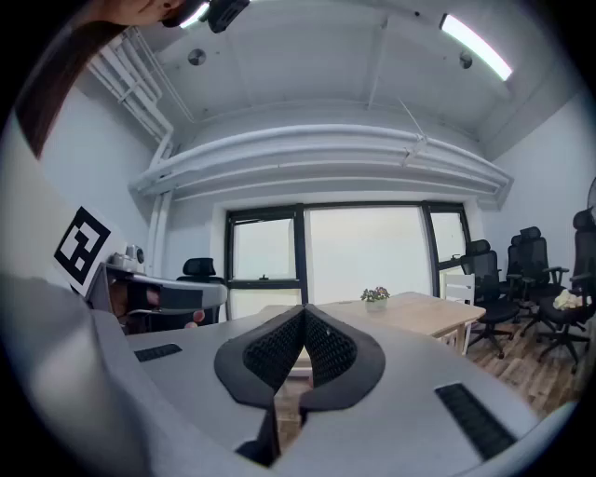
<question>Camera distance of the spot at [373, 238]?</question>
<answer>158.3 centimeters</answer>
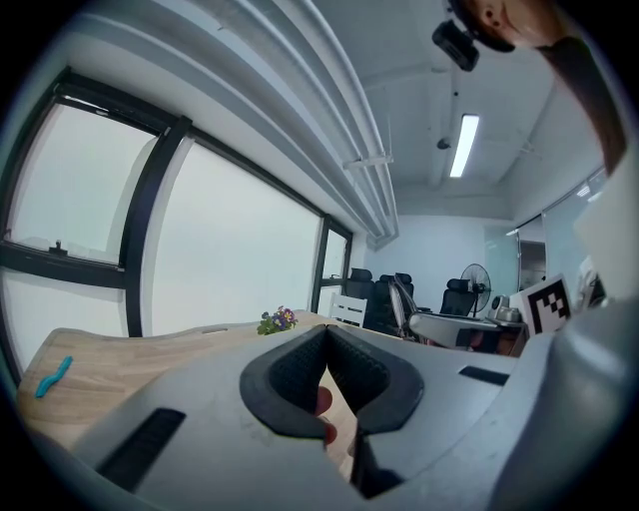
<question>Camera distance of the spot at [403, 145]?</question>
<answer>211.0 centimeters</answer>
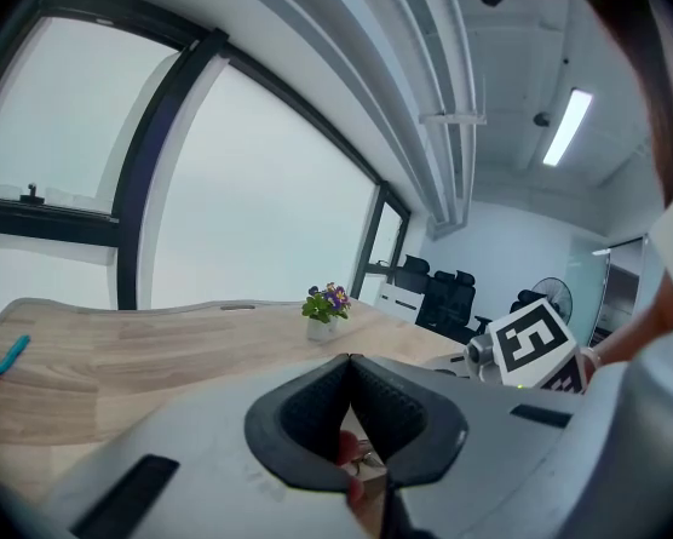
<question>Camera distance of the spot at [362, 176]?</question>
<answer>149.9 centimeters</answer>
